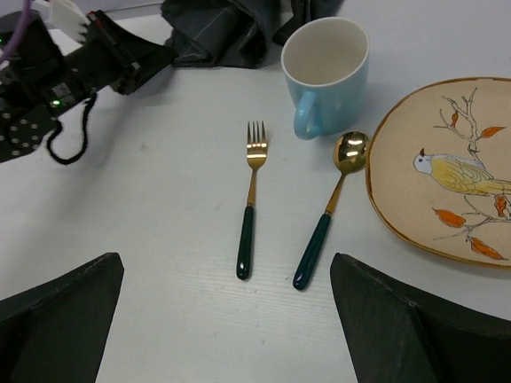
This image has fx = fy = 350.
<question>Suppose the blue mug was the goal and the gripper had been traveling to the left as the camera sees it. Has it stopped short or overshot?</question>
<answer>overshot</answer>
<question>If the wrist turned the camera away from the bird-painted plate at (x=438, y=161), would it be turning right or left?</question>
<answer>left</answer>
